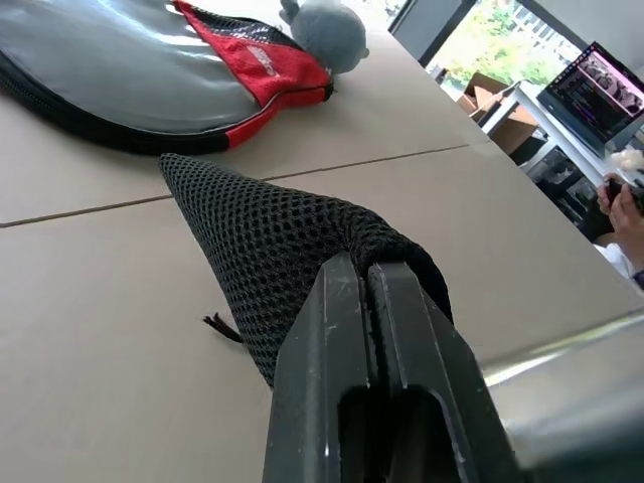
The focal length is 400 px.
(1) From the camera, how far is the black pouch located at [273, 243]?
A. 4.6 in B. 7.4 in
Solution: A
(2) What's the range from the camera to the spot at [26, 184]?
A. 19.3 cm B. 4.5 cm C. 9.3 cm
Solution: A
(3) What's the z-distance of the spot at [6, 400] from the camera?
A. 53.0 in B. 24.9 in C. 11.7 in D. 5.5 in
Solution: D
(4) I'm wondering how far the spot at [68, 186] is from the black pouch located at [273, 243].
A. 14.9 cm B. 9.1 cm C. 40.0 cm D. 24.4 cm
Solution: A
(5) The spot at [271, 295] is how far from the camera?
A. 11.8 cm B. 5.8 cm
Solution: A
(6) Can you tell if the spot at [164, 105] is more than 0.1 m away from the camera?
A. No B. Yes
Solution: B
